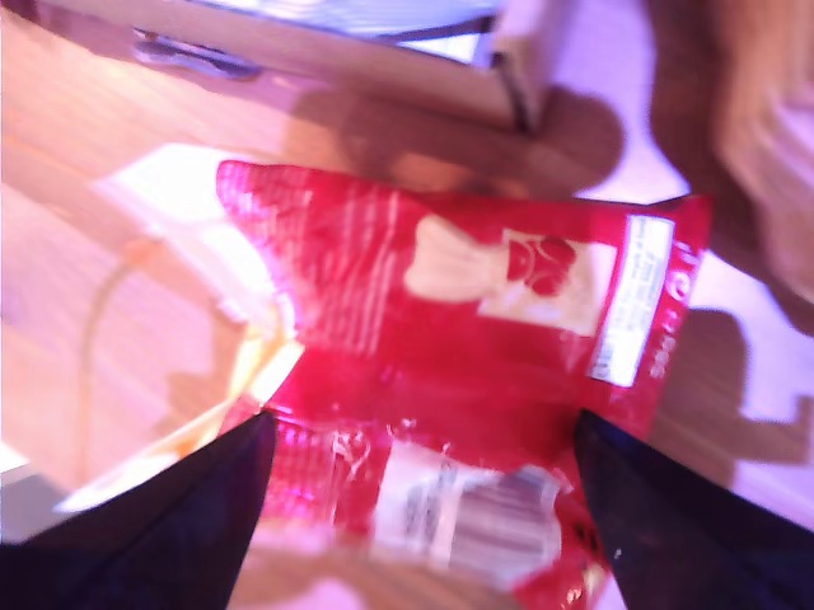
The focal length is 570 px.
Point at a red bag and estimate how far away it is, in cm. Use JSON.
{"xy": [459, 320], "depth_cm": 11.8}
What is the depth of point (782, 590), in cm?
6.9
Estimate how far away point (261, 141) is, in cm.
16.5
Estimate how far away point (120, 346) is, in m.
0.18
